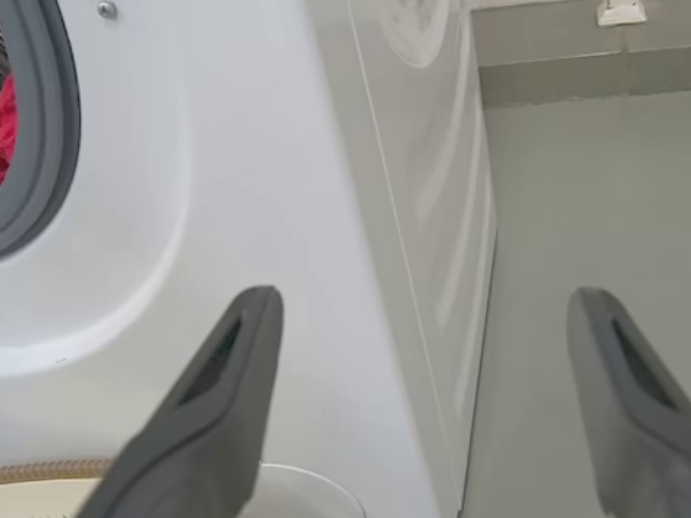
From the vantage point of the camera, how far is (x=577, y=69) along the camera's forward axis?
1.08 meters

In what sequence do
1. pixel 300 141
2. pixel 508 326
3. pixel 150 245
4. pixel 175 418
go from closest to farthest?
1. pixel 175 418
2. pixel 300 141
3. pixel 150 245
4. pixel 508 326

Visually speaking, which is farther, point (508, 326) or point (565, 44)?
point (565, 44)

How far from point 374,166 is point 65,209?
0.595 feet

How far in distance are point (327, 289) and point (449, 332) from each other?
186 millimetres

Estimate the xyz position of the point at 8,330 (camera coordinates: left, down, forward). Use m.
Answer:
(0.225, 0.048, 0.499)

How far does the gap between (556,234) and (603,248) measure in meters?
0.06

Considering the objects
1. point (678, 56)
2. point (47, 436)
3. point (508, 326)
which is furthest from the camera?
point (678, 56)

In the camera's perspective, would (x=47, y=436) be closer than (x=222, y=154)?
No

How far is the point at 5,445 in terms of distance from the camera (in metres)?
0.56

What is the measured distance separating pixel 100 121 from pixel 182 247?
7.6 centimetres

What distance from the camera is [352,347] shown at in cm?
40.9

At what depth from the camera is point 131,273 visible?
1.421ft

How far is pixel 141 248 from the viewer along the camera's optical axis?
41.9cm

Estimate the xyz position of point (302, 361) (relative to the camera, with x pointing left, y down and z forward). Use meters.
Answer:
(0.025, 0.060, 0.426)

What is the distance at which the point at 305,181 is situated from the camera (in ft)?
1.13

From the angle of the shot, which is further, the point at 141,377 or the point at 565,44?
the point at 565,44

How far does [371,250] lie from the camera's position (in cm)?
36.7

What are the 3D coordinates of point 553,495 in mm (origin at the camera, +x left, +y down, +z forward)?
(-168, 192, 577)

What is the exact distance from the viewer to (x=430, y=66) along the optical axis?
0.52 meters

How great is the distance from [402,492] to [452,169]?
0.26 metres

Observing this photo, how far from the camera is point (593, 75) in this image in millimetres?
1083

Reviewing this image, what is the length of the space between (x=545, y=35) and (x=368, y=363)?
0.92 metres
